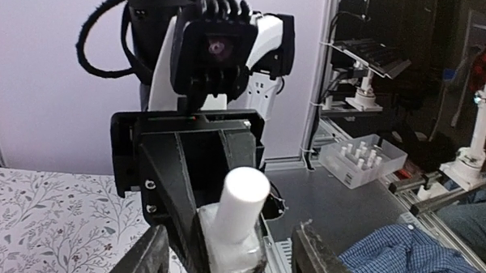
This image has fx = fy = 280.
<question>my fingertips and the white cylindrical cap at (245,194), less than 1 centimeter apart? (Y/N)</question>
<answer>N.</answer>
